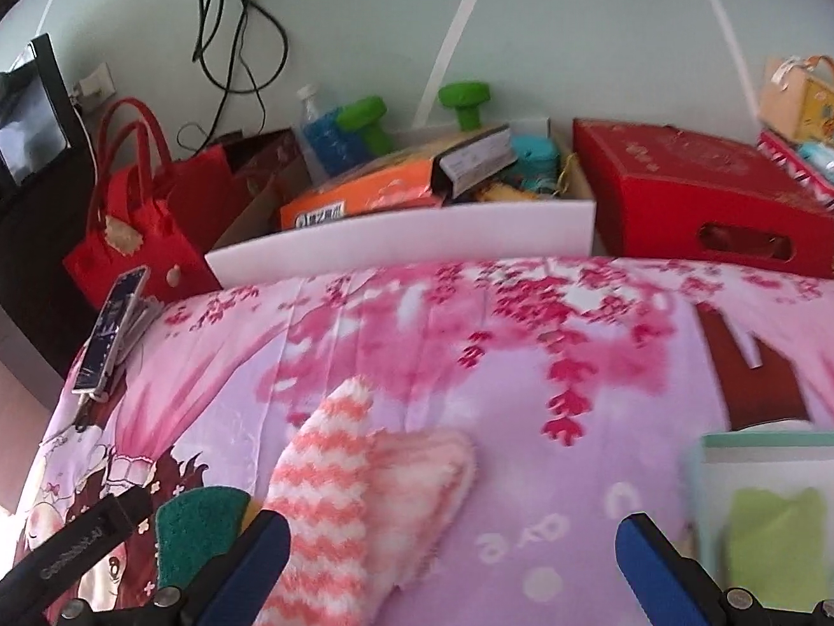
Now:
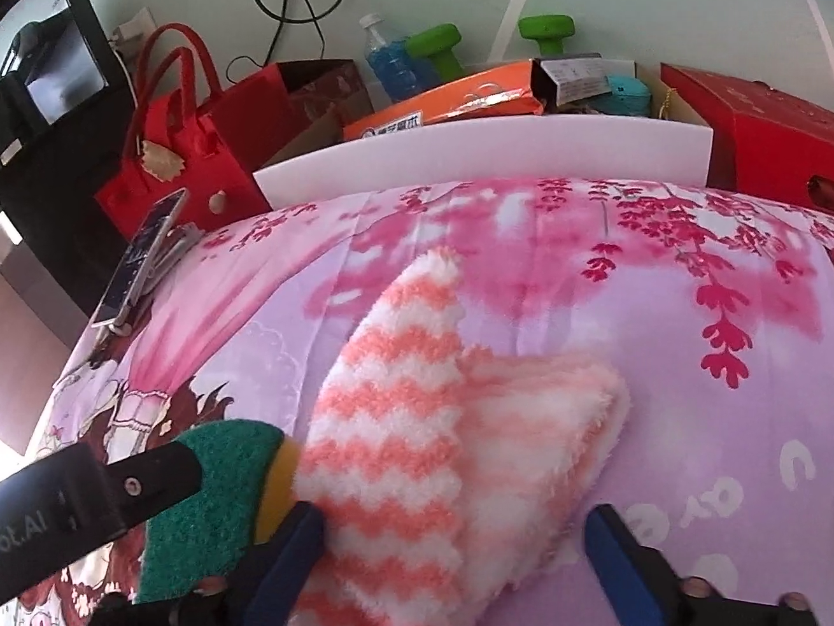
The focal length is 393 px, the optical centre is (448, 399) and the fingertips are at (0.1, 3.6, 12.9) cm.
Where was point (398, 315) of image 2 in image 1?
[330, 422]
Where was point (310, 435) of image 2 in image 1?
[269, 494]
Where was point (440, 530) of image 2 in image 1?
[354, 556]
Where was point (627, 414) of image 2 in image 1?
[473, 475]
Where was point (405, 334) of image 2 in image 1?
[334, 435]
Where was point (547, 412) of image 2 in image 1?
[415, 478]
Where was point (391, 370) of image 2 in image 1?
[324, 457]
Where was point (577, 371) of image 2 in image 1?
[438, 448]
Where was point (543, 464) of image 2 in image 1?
[413, 511]
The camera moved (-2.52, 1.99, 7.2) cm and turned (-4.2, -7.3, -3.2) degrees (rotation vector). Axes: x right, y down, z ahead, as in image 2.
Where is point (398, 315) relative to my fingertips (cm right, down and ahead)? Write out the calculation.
Same point in image 1: (330, 422)
Lens distortion: small
With the camera's turn undone = (330, 422) rotated by (4.2, 7.3, 3.2) degrees = (383, 388)
Parallax in y = 388 - 315 = 73 px
Pixels from centre = 388 - 399 = -11 px
Depth = (focal length * move down - pixels from centre * move ahead) / parallax = (393 * 1.99 - (-11) * 7.2) / 73 = (782.07 - (-79.2)) / 73 = 861.27 / 73 = 11.8 cm
Right of the camera = (x - centre x) * depth / focal length = (398 - 448) * 11.8 / 393 = -1.5 cm
Down from the camera = (y - centre y) * depth / focal length = (315 - 399) * 11.8 / 393 = -2.5 cm
From the fingertips = (right, down, depth) - fingertips = (-1.5, -2.5, 11.8) - (0.1, 3.6, 12.9) = (-1.6, -6.1, -1.1) cm
If I closed now, would that point be between the fingertips? no
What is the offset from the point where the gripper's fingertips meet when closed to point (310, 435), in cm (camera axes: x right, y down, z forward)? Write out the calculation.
Same point in image 1: (269, 494)
Lens distortion: too large to triangulate
Depth by eye: about 11.8 cm
Right of the camera: about -4.4 cm
Down from the camera: about 1.1 cm
From the fingertips = (right, down, depth) - fingertips = (-4.4, 1.1, 11.8) - (0.1, 3.6, 12.9) = (-4.5, -2.5, -1.1) cm
If I closed now, would that point be between the fingertips? no
